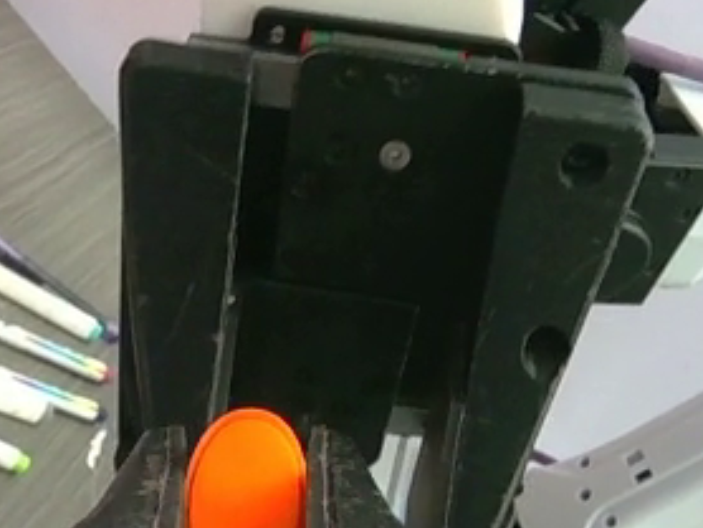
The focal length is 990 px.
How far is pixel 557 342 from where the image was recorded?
0.585 feet

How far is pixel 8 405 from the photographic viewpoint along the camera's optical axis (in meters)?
0.46

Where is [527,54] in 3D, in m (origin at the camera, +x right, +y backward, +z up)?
(0.043, -0.255, 0.052)

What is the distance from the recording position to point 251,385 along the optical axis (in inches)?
8.17

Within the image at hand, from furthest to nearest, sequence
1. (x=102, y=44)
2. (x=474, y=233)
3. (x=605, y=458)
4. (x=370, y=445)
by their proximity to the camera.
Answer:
(x=102, y=44), (x=605, y=458), (x=370, y=445), (x=474, y=233)

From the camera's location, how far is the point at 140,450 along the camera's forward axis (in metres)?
0.13

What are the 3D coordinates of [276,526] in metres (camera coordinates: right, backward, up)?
(-0.009, -0.113, -0.031)

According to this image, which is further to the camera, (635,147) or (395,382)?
(395,382)

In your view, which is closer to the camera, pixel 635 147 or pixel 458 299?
pixel 635 147

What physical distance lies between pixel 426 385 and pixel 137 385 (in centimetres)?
6.5

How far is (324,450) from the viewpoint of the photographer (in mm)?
129

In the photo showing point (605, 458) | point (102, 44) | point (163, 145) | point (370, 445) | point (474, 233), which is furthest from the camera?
point (102, 44)

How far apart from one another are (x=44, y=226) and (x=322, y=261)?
1.435 ft

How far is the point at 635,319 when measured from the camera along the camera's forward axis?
31.46 inches

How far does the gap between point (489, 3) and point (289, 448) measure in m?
0.10

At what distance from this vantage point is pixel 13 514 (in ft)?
1.42

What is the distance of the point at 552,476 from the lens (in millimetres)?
513

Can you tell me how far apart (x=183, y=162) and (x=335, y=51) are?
32mm

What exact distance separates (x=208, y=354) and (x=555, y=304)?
6.0 centimetres

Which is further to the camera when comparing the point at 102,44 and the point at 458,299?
the point at 102,44

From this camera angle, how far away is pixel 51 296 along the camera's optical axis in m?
0.53

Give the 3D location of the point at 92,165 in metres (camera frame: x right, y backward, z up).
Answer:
(-0.181, -0.683, 0.068)

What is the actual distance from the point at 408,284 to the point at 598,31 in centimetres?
10.1
